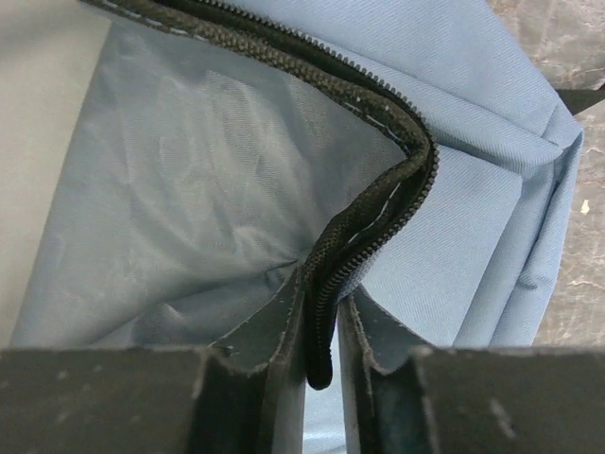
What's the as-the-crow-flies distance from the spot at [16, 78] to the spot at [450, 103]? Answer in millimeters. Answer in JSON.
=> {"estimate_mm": 175}
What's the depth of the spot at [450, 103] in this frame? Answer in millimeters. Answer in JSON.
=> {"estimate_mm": 176}
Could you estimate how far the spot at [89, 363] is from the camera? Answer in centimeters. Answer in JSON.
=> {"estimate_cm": 3.4}
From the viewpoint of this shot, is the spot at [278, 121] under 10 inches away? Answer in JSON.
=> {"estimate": true}
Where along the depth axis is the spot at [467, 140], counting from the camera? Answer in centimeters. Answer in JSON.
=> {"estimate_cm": 18.3}
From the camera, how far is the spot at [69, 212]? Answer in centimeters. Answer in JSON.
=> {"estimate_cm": 16.4}
